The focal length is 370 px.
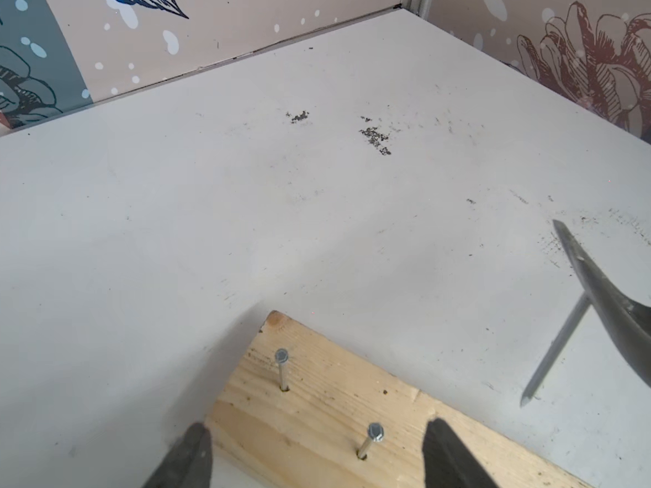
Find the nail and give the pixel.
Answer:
(555, 355)

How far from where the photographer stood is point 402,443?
20.8 cm

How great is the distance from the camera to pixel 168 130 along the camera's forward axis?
1.305 feet

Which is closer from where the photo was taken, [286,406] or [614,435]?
[286,406]

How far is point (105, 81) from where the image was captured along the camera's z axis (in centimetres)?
43.8

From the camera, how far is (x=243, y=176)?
369 millimetres

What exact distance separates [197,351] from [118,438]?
64 millimetres

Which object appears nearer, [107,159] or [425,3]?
[107,159]

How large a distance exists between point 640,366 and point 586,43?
55.8cm

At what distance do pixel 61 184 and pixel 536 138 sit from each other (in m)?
0.52

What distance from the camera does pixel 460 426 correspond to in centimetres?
21.5

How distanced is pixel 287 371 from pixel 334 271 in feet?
0.36

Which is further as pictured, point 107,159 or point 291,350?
point 107,159

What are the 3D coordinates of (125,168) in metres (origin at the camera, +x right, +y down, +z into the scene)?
(-0.197, -0.070, 0.359)

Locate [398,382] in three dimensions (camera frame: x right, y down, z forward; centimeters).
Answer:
(4.3, 7.6, 22.6)

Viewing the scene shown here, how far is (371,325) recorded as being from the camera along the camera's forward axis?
29.0 cm

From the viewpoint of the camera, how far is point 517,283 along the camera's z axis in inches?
12.81

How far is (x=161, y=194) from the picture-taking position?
34.5 cm
